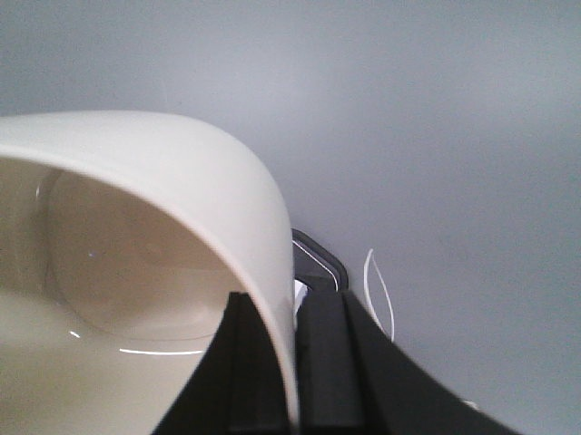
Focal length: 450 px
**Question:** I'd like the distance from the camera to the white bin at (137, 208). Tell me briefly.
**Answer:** About 184 mm from the camera.

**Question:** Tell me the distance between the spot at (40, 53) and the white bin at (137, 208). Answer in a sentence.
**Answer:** That's roughly 1121 mm.

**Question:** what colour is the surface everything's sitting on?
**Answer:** bluish grey

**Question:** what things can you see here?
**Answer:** white container, black object, thin white cord, grey surface

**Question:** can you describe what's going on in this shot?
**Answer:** a big rounded container takes up the left side, seen from above and very close to the camera. dark gripper fingers reach in from the bottom edge, with a dark object and a thin cord partly hidden nearby. the rest is mostly a plain, smooth surface.

